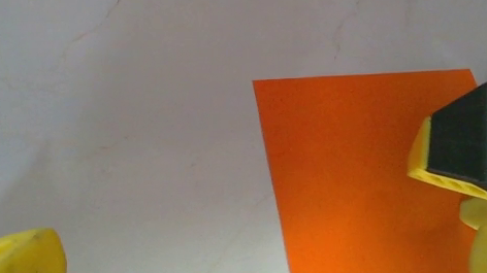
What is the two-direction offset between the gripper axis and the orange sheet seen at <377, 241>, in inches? Right by 3 in, down by 5 in
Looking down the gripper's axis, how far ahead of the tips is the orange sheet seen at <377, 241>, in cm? 12 cm
